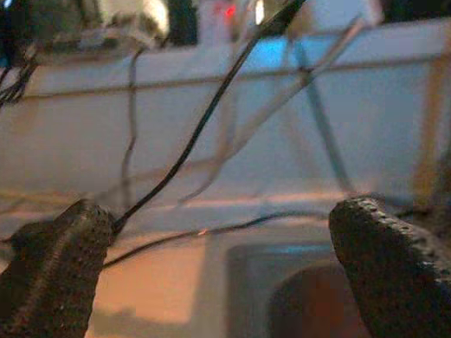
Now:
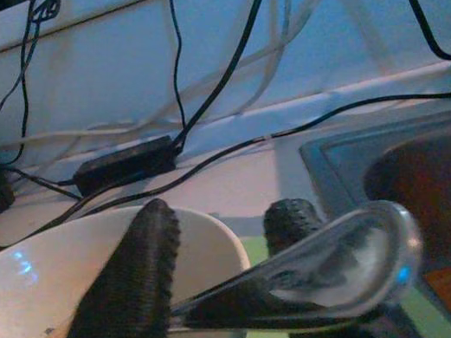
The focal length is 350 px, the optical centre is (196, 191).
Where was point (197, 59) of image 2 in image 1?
[149, 150]
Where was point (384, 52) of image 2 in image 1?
[313, 175]
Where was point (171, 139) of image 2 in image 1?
[115, 216]
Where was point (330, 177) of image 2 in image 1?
[242, 289]
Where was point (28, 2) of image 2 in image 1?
[1, 73]
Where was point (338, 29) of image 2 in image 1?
[275, 149]
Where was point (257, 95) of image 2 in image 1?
[200, 191]
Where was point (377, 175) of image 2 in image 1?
[286, 293]
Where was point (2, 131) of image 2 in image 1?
out of view
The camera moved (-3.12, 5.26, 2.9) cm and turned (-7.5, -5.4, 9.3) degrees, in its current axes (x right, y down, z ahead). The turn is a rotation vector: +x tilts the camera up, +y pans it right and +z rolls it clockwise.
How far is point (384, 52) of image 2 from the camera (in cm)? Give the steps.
Same point in image 1: (313, 175)
Lens distortion: small
Without the rotation = (313, 175) rotated by (7.5, 5.4, -9.3) degrees = (345, 105)
Parallax in y = 105 − 52 = 53 px
Pixels from centre = 105 − 191 = -86 px
Depth = (focal length × move down − pixels from centre × move ahead) ÷ parallax = (350 × 5.26 − (-86) × 2.9) ÷ 53 = (1841 − (-249.4)) ÷ 53 = 2090.4 ÷ 53 = 39.4 cm
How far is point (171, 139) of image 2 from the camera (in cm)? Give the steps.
Same point in image 1: (115, 216)
Lens distortion: small
Without the rotation = (115, 216) rotated by (7.5, 5.4, -9.3) degrees = (150, 180)
Parallax in y = 180 − 139 = 41 px
Pixels from centre = 180 − 191 = -11 px
Depth = (focal length × move down − pixels from centre × move ahead) ÷ parallax = (350 × 5.26 − (-11) × 2.9) ÷ 41 = (1841 − (-31.9)) ÷ 41 = 1872.9 ÷ 41 = 45.7 cm
